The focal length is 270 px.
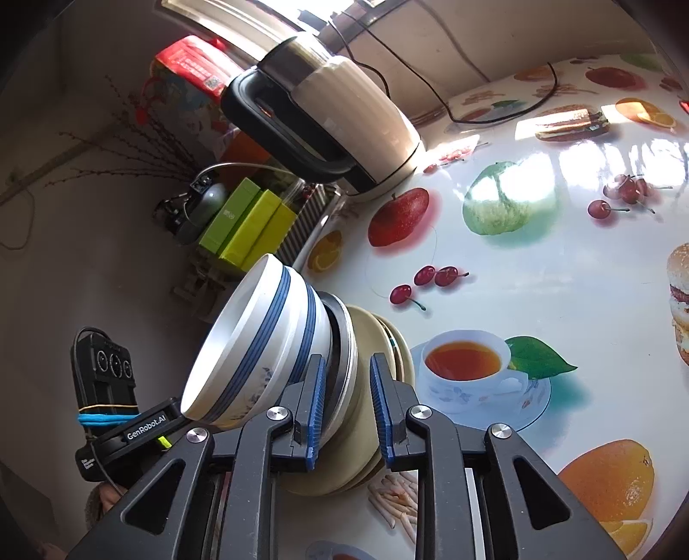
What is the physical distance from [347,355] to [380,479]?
91 millimetres

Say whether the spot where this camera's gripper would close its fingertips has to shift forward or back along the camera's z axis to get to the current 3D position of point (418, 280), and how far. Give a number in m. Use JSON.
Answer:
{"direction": "forward", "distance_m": 0.078}

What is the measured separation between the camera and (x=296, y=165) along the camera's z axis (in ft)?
0.814

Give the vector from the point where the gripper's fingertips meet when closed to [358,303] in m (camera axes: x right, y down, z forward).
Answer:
(0.012, -0.027, 0.119)

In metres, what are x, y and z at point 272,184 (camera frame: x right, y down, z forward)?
(-0.146, -0.220, 0.490)

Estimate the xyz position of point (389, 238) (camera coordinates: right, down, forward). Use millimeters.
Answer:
(46, -56, 265)

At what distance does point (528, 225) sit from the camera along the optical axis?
0.151 meters

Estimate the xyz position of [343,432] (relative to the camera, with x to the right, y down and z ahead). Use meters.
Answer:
(0.000, 0.085, 0.146)

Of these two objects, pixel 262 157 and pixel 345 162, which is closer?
pixel 345 162

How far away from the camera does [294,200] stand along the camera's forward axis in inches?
18.41

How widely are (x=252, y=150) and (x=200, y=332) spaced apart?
76.4 centimetres

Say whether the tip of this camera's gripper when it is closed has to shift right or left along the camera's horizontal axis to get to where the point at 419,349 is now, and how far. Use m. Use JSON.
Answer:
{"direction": "right", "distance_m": 0.050}

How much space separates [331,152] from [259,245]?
218 mm

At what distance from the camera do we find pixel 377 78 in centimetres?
38.4

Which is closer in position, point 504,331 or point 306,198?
point 504,331

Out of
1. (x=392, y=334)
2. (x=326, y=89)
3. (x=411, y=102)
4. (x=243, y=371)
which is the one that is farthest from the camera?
(x=411, y=102)

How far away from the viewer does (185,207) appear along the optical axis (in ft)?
1.432

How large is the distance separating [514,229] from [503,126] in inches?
6.45

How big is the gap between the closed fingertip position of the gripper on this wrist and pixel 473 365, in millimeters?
76

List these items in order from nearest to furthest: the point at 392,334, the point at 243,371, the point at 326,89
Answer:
the point at 243,371 → the point at 392,334 → the point at 326,89

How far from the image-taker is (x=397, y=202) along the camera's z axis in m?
0.290

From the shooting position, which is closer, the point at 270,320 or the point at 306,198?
the point at 270,320

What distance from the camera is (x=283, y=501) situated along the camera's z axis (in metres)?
0.178

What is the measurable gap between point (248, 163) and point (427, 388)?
0.491 meters

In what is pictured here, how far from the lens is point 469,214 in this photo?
0.199 metres

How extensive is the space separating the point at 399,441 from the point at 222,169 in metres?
0.541

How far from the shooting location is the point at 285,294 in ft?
0.398
